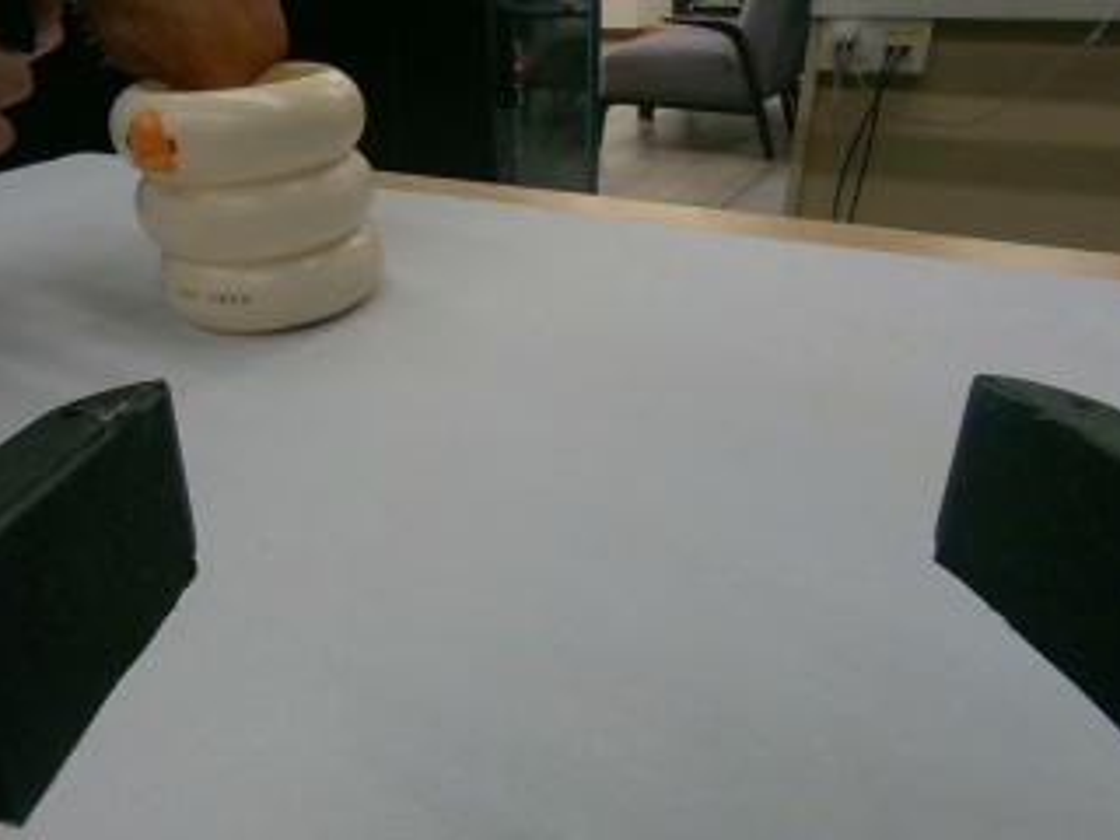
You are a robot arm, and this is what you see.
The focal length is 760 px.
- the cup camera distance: 30.1 cm
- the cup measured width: 9.8 cm
